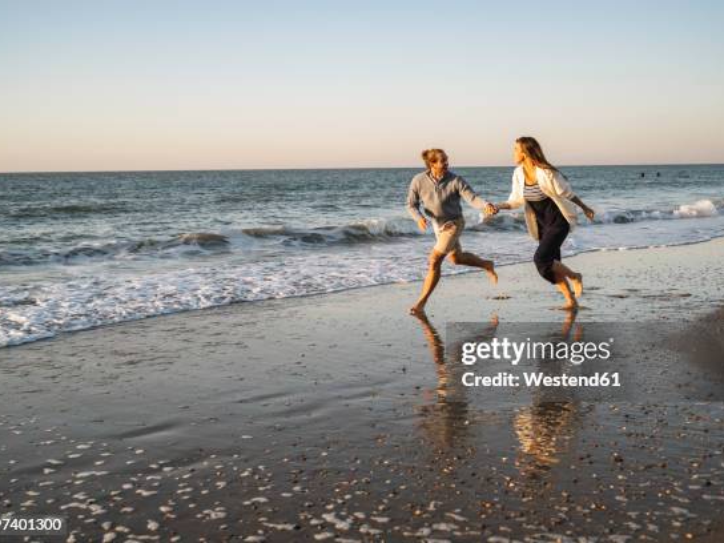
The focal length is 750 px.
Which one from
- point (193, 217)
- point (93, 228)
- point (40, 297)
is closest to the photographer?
point (40, 297)

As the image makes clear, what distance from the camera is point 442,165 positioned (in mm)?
8613

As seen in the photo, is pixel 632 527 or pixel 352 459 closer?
pixel 632 527

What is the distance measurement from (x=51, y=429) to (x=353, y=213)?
2689 cm

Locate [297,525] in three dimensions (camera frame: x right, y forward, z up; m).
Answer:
(-0.28, 3.30, -1.12)

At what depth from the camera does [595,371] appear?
590 centimetres

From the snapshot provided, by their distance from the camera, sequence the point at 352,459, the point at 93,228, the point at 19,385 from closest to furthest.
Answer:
1. the point at 352,459
2. the point at 19,385
3. the point at 93,228

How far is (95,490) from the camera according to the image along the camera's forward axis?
3752 millimetres

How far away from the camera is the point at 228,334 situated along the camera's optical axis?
25.0ft

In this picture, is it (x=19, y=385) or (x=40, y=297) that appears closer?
(x=19, y=385)

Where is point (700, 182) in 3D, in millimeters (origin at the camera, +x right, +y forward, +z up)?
(29950, 65767, 7826)

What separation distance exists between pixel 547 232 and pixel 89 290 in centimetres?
624

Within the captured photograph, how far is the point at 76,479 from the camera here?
3.90m

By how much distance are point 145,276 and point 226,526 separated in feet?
31.0

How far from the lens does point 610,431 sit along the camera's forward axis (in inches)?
174

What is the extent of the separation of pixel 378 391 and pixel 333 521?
208 cm

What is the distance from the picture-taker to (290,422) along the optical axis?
4.72 meters

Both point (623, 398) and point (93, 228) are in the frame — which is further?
point (93, 228)

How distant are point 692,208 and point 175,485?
2731 cm

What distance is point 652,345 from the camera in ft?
22.1

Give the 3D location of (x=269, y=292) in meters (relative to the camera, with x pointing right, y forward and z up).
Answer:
(-1.29, 10.46, -0.29)

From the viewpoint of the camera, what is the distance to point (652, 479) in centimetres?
366

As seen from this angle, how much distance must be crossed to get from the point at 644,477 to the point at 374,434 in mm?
1526
